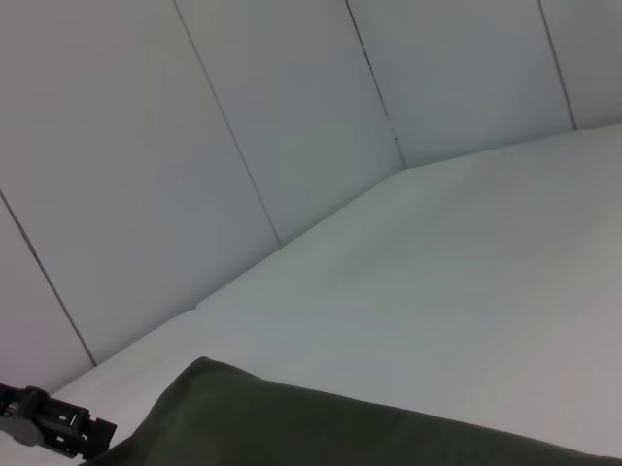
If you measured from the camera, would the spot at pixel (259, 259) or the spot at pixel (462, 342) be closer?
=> The spot at pixel (462, 342)
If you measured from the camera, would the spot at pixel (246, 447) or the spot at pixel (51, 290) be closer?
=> The spot at pixel (246, 447)
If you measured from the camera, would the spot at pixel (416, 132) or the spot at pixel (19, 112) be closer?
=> The spot at pixel (19, 112)
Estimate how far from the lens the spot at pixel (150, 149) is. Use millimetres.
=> ~937 millimetres
